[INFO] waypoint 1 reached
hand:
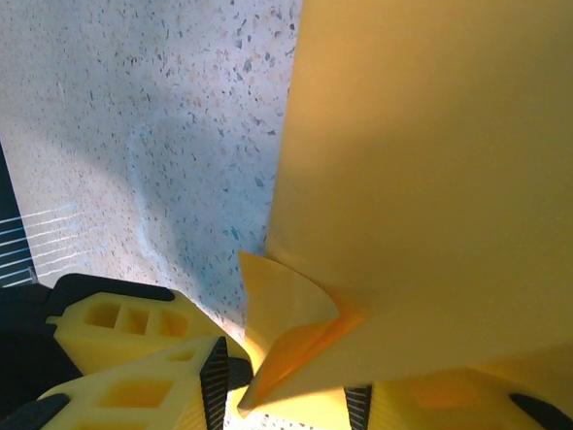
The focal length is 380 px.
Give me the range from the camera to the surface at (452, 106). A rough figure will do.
I'd estimate 73 millimeters.
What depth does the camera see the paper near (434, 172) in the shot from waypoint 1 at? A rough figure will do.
I'd estimate 79 millimeters.
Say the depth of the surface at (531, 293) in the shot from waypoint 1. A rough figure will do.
Depth: 71 millimeters.
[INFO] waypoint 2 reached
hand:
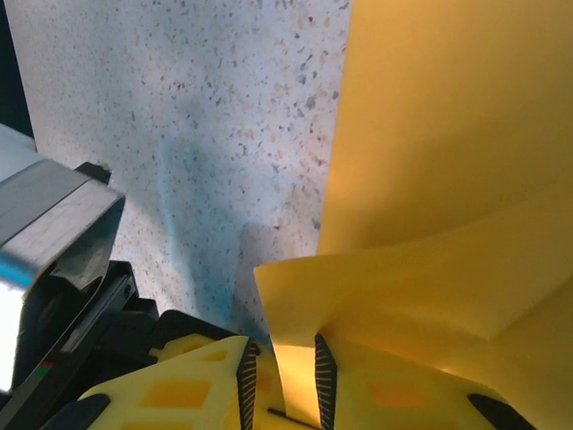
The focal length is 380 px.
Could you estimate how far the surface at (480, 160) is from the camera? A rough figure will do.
72 millimeters or so.
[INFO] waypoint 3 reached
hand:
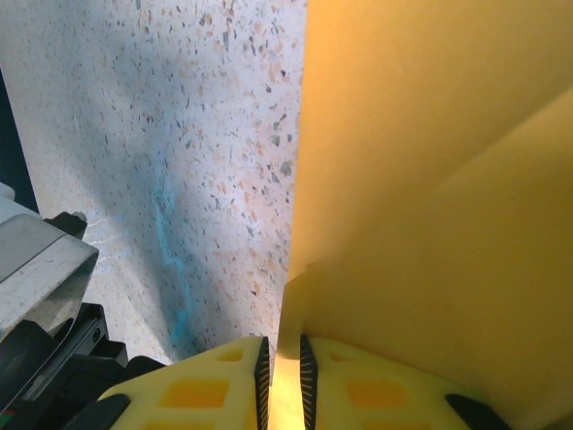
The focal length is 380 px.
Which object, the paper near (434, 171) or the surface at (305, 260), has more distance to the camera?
That would be the surface at (305, 260).
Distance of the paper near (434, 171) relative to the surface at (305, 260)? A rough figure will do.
It's about 38 millimeters.
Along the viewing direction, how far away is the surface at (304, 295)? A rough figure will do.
I'd say 90 millimeters.
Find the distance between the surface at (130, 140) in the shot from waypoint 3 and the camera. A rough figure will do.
Depth: 164 millimeters.
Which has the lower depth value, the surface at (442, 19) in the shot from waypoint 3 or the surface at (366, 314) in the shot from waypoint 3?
I'd say the surface at (442, 19) in the shot from waypoint 3.
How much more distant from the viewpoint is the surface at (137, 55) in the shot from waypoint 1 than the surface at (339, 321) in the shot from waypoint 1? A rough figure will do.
Depth difference is 52 millimeters.
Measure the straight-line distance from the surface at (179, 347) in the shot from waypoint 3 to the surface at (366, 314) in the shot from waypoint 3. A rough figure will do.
I get 137 millimeters.
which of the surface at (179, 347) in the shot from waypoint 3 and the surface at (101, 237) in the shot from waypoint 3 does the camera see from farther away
The surface at (101, 237) in the shot from waypoint 3 lies farther out.
